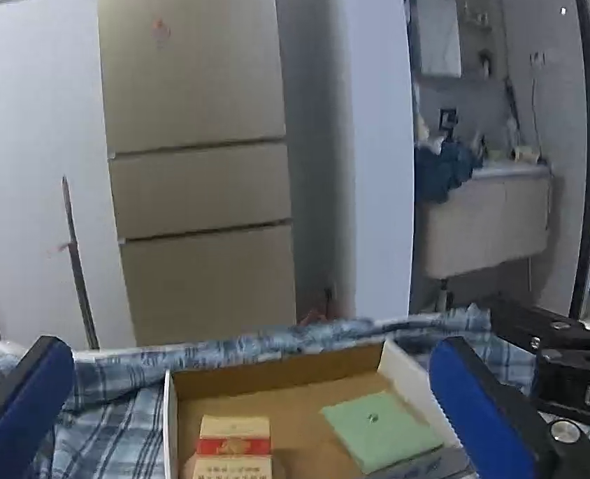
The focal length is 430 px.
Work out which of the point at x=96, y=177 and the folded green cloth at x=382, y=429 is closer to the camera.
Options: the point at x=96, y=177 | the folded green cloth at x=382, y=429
the folded green cloth at x=382, y=429
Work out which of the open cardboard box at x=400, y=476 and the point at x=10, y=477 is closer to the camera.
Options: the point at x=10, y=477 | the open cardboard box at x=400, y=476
the point at x=10, y=477
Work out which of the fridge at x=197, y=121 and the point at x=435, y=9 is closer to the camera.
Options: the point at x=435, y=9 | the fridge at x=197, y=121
the fridge at x=197, y=121
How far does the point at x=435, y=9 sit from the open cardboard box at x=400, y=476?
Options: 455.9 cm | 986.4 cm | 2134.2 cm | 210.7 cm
210.7 cm
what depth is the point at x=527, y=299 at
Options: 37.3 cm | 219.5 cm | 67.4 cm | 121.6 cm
219.5 cm
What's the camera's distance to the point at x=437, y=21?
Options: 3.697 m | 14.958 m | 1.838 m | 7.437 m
1.838 m
